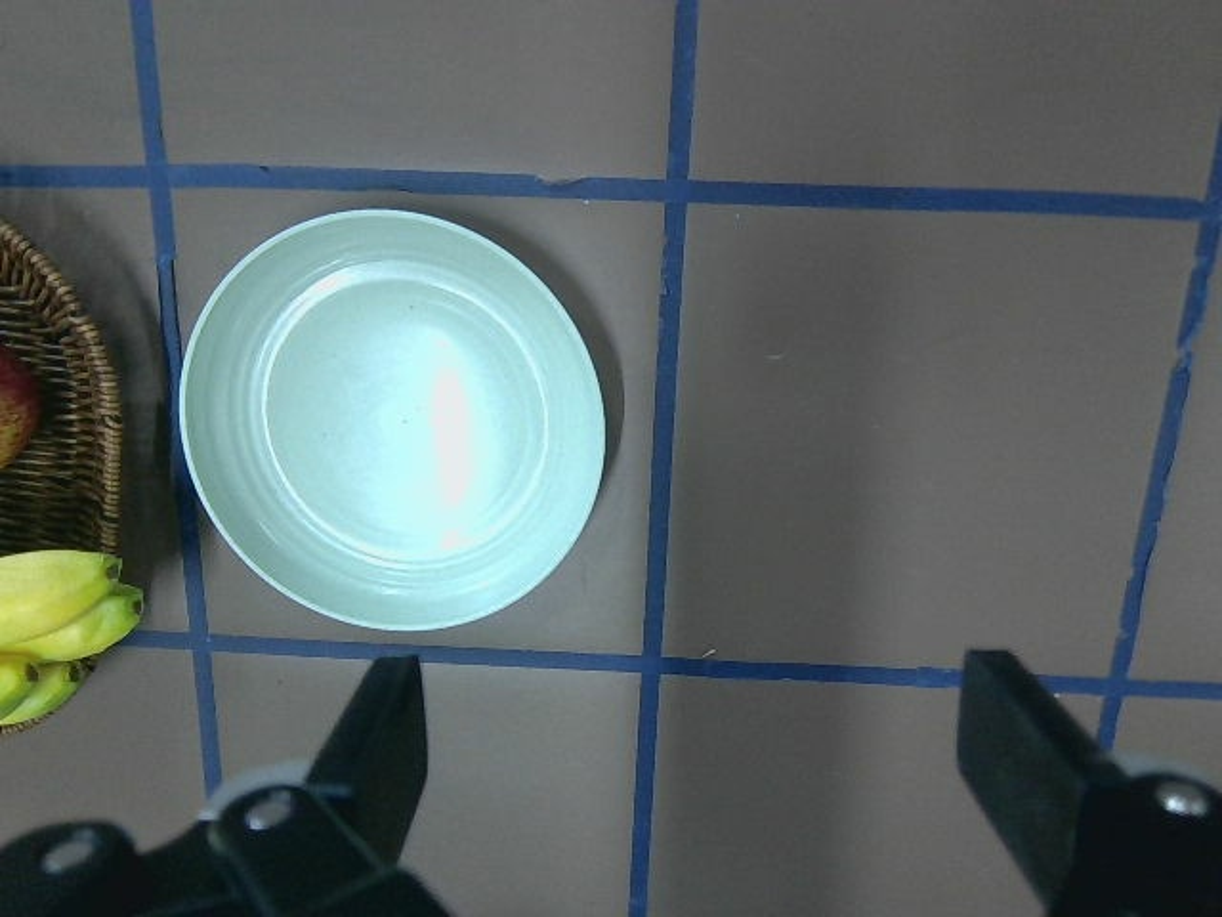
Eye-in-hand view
Teleop here, how wide is the pale mint plate at (x=392, y=402) so I can set the jaws, in centimeters? Round it. 19cm
What is the distance between the camera and the pale mint plate at (x=392, y=402), in centimeters? Round it. 42cm
